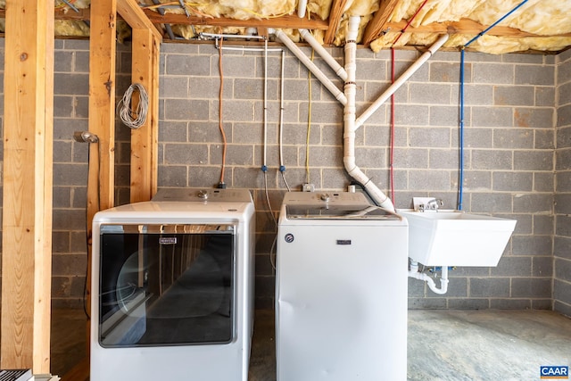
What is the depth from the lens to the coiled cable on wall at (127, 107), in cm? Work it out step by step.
Edge pixels: (132, 83), (132, 129)
Actual span parallel to the image plane ≈ 31.1 cm
Apparent span = 129 − 83 = 46 px
Focal length ≈ 260 px
Depth = focal length × actual span / apparent span = 260 × 31.1 / 46 = 175.8 cm
